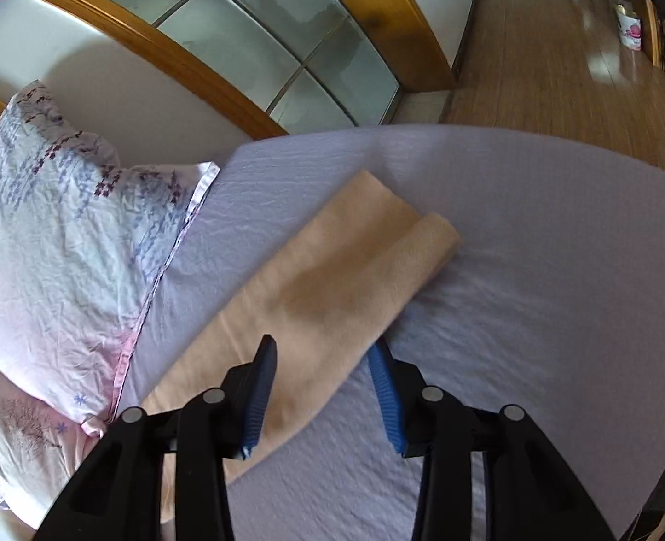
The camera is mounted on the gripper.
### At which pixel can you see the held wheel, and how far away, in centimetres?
not visible

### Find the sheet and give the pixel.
(531, 271)

